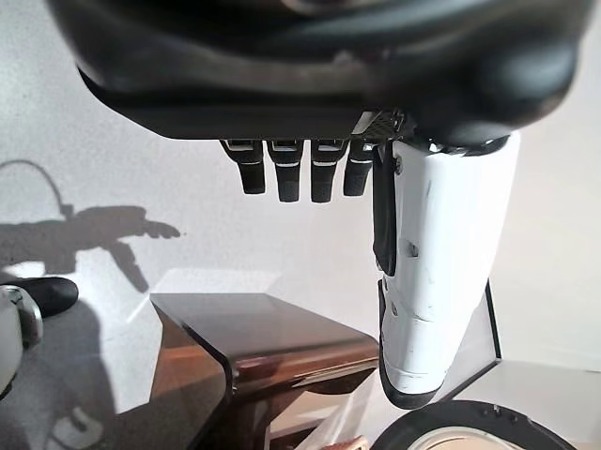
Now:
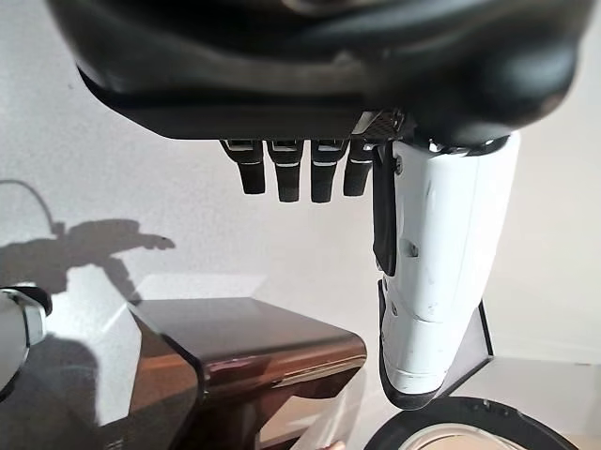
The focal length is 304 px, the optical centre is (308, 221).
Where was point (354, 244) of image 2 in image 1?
[367, 244]
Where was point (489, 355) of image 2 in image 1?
[497, 358]
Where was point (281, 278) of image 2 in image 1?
[295, 276]
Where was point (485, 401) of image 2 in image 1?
[495, 406]
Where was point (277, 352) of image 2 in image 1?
[296, 350]
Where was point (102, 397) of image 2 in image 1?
[125, 385]
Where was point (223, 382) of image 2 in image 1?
[249, 379]
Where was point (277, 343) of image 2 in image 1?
[297, 343]
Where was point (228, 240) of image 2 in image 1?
[246, 237]
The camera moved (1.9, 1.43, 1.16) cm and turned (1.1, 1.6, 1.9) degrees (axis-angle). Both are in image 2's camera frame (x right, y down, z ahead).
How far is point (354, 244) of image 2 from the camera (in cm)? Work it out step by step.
In image 1: (367, 244)
Lens distortion: small
Without the rotation = (367, 244) rotated by (-1.1, -1.6, -1.9) degrees = (359, 248)
Parallax in x = 359 - 354 = 5 px, too small to triangulate
Estimated depth ≈ 101.7 cm
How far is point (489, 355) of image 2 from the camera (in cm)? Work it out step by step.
In image 1: (497, 358)
Lens distortion: small
Without the rotation = (497, 358) rotated by (-1.1, -1.6, -1.9) degrees = (491, 357)
Parallax in x = 491 - 489 = 2 px, too small to triangulate
Estimated depth ≈ 152.6 cm
